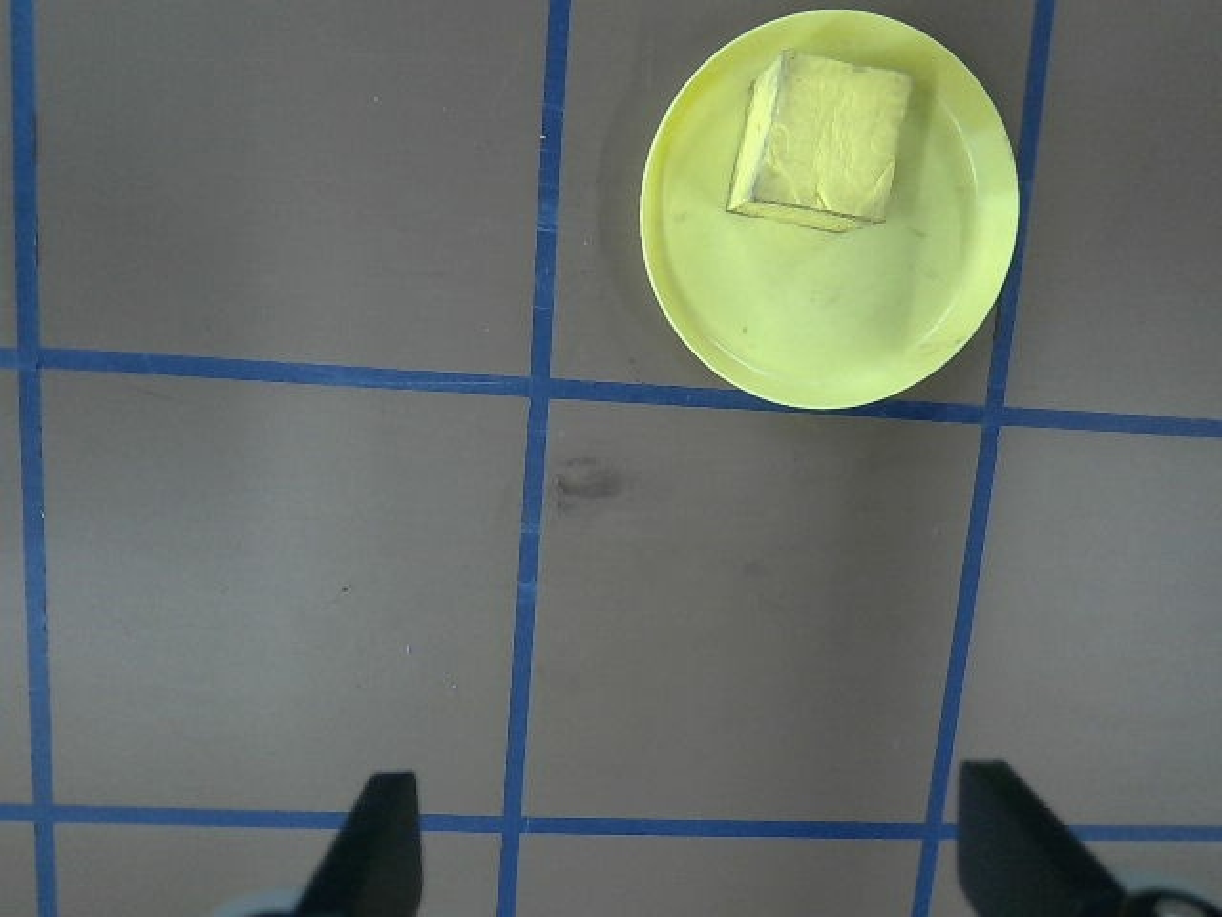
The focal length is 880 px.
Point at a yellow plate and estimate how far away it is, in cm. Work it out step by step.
Pixel: (804, 316)
Edge pixels: (640, 209), (1016, 209)
Apparent span = 1016 − 640 = 376 px
Actual span ≈ 18.4 cm
Distance from the camera = focal length × actual span ÷ apparent span = 880 × 18.4 ÷ 376 = 43.1 cm
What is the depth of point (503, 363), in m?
0.44
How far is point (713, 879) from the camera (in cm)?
49.7
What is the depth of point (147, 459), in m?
0.43
